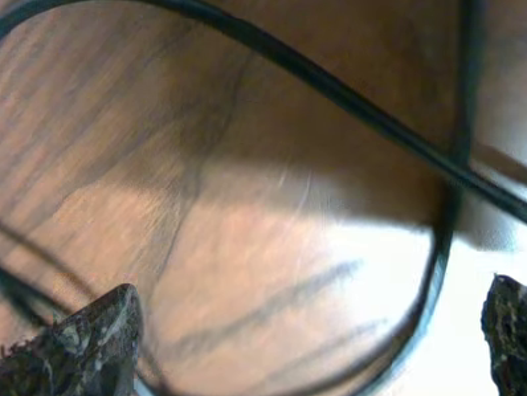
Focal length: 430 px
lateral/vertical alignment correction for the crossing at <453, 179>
0.037 metres to the right, 0.025 metres up.

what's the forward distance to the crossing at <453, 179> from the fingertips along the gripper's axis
0.025 metres.

